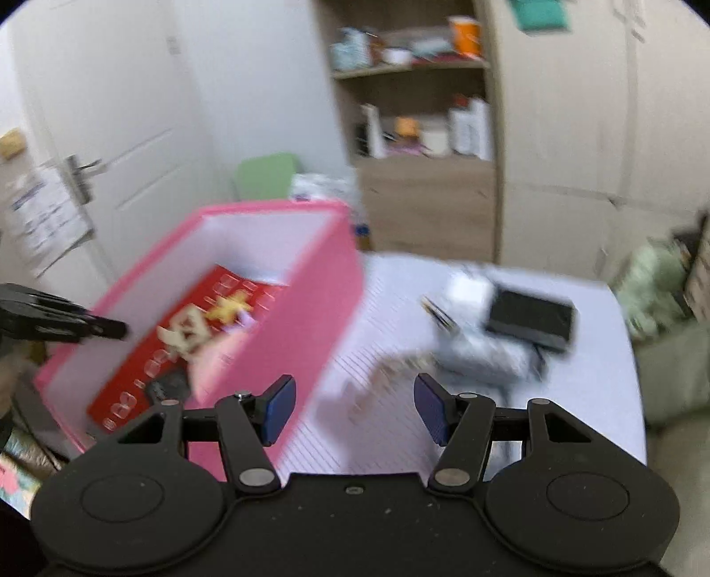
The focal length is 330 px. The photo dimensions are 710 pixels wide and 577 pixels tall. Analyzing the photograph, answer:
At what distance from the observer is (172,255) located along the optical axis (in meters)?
0.343

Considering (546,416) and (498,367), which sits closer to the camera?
(546,416)

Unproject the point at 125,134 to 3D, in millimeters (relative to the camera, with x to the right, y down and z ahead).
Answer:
(-931, -715, 970)

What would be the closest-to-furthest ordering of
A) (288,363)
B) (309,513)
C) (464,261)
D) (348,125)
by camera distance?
1. (309,513)
2. (288,363)
3. (348,125)
4. (464,261)

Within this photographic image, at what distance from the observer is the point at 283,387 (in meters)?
0.120

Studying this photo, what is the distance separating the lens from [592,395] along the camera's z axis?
8.53 inches

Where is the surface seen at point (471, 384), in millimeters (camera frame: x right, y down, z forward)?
(93, 59, 244)

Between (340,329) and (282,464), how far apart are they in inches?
5.27

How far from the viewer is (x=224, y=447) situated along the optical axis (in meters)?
0.068

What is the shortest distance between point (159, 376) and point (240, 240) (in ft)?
0.604

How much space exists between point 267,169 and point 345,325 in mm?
1401

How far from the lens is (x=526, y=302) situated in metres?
0.289

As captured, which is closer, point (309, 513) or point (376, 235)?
point (309, 513)

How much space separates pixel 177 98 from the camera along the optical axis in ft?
3.799

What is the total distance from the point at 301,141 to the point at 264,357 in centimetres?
141.6

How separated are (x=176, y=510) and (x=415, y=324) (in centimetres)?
28.8

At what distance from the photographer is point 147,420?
2.96 inches

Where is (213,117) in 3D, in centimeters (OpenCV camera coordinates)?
(-70.3, -96.5, 135.7)

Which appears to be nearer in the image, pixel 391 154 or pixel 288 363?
pixel 288 363

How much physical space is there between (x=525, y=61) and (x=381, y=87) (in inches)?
23.17

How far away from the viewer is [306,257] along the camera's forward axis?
0.238 meters

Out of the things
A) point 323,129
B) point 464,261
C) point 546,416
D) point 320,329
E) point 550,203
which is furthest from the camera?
point 323,129

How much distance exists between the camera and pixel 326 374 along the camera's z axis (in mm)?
291
